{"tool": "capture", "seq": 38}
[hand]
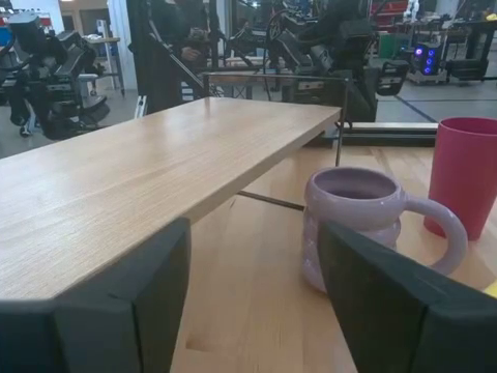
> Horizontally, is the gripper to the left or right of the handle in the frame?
left
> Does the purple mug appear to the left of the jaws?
No.
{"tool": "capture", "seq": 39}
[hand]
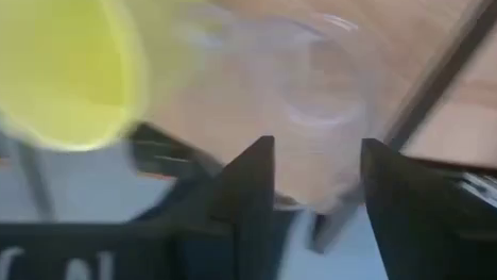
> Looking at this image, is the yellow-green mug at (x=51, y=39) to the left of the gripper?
Yes.
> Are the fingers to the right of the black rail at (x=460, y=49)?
No.
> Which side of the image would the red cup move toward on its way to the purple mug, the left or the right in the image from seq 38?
left
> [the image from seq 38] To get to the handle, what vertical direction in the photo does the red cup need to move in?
down
